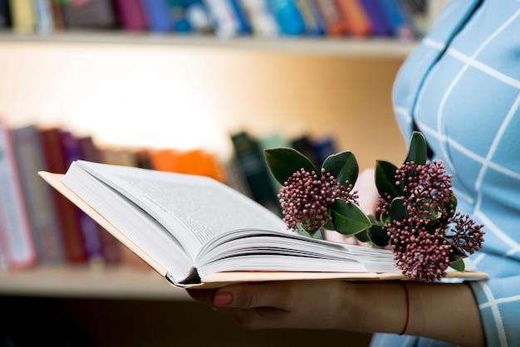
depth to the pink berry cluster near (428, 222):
78.3cm
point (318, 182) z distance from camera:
79.6cm
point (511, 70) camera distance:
87.0cm
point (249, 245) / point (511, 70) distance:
25.1cm
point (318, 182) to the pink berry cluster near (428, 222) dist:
8.1cm
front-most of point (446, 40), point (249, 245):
Point (249, 245)
